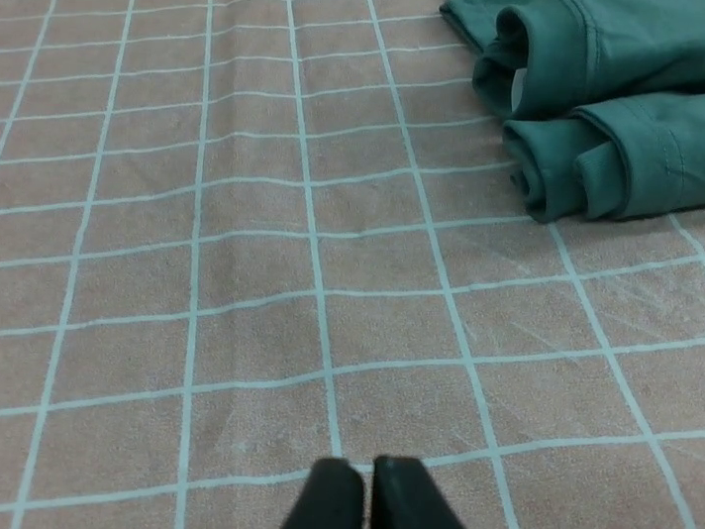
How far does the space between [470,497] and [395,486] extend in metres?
0.17

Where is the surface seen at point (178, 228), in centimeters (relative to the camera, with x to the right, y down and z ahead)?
(-7.2, -1.5, 36.8)

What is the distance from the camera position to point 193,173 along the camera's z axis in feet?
1.31

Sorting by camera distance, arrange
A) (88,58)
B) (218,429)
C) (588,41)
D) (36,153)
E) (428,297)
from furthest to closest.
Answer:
(88,58)
(36,153)
(588,41)
(428,297)
(218,429)

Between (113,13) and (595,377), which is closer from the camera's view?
(595,377)

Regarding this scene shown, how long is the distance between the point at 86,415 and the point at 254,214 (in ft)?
0.38

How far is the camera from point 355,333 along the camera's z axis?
0.32m

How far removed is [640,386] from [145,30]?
14.02 inches

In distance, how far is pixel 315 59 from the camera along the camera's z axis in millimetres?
479

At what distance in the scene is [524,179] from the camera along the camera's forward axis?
363mm

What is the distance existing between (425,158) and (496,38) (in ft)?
0.36

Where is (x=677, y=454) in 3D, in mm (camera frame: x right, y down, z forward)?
(98, 57, 268)

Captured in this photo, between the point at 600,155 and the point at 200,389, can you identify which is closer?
the point at 200,389

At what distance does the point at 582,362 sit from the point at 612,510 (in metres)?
0.06

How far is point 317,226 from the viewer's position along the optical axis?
1.200 feet

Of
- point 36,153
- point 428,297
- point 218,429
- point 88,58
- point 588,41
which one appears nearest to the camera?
point 218,429

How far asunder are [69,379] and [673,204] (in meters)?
0.23

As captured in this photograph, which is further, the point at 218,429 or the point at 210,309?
the point at 210,309

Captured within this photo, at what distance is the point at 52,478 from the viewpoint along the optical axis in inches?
10.74

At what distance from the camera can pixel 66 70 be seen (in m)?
0.48

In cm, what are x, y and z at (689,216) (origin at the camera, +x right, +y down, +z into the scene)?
(13.4, -1.9, 35.7)

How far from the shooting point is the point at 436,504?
9.7cm

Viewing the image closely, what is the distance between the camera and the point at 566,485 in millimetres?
261
